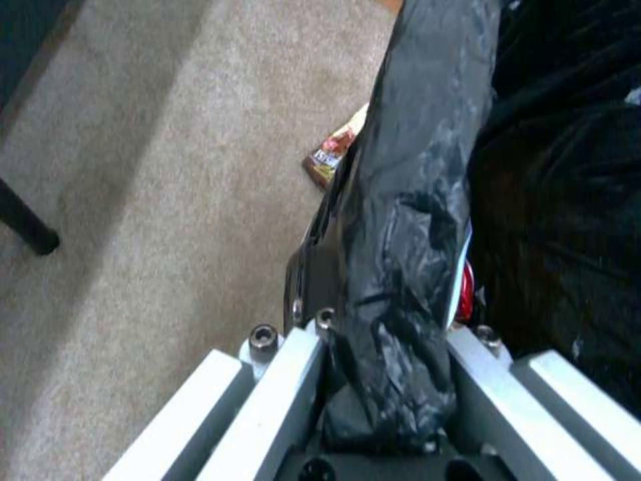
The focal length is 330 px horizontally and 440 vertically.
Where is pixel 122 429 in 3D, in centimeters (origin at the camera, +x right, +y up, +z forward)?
(-23.5, -17.2, 38.9)

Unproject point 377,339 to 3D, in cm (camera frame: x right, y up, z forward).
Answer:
(1.3, -1.6, 7.1)

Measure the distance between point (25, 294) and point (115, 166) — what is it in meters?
0.161

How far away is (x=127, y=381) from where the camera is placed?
0.404 meters

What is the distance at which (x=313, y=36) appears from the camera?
64.1 centimetres

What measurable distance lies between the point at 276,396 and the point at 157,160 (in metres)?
0.486

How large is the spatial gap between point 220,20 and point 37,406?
0.506 metres

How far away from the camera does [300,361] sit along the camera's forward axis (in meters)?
0.079

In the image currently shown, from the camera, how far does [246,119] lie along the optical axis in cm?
54.8

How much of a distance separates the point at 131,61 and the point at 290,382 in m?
0.573

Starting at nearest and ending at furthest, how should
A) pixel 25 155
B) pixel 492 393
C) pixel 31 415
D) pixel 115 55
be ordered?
pixel 492 393
pixel 31 415
pixel 25 155
pixel 115 55

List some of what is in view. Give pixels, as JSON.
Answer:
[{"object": "snack packet", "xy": [330, 157]}, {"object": "black bag", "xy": [407, 200]}]

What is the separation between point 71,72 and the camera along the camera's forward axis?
18.77 inches

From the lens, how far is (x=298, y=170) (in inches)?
21.85

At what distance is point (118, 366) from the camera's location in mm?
404

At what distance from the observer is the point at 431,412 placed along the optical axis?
71mm

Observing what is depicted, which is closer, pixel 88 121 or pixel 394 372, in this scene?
pixel 394 372

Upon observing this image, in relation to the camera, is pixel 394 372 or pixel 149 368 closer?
pixel 394 372
